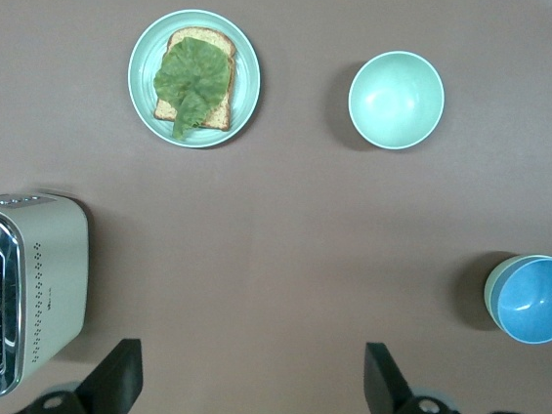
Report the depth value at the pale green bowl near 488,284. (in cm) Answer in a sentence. Looking through the camera, the pale green bowl near 488,284 is about 58.1 cm away.
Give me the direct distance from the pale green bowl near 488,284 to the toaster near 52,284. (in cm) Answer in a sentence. Taking depth into account, the pale green bowl near 488,284 and the toaster near 52,284 are 64.5 cm apart.
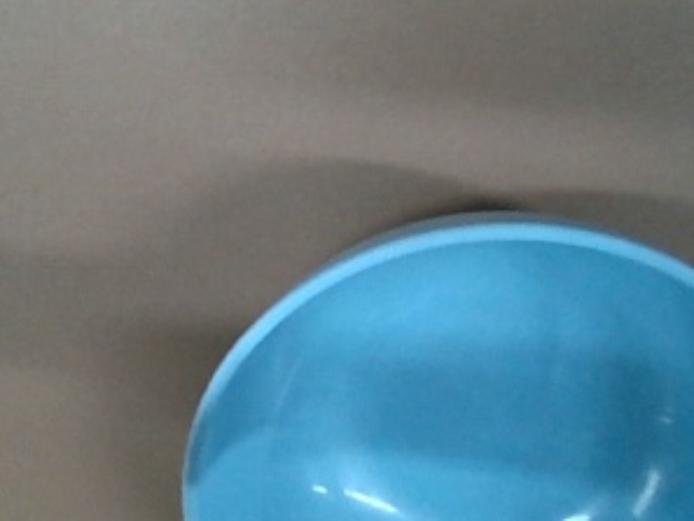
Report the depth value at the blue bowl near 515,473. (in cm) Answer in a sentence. Looking through the camera, the blue bowl near 515,473 is about 24.7 cm away.
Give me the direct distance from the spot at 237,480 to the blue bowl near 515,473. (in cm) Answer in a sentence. Taking depth into account, the spot at 237,480 and the blue bowl near 515,473 are 7.7 cm apart.
